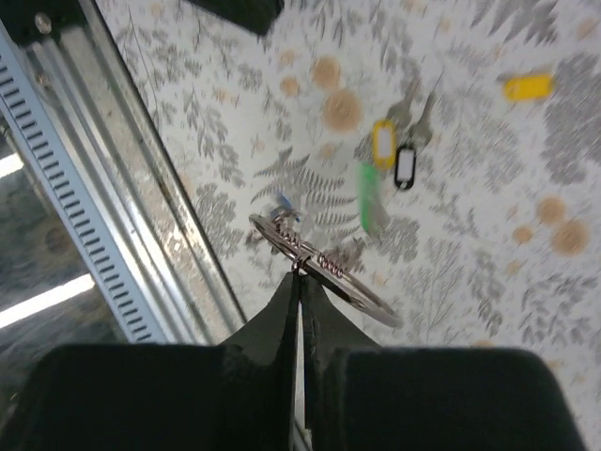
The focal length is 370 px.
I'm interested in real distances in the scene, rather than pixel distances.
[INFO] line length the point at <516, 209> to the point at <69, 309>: 50.6 cm
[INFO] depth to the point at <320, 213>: 39.2 cm
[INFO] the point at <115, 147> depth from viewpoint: 37.4 cm
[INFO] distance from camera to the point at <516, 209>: 39.5 cm
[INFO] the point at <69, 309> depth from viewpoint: 40.8 cm
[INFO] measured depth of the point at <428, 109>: 37.2 cm
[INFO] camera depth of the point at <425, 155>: 38.1 cm
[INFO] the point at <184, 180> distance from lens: 38.2 cm
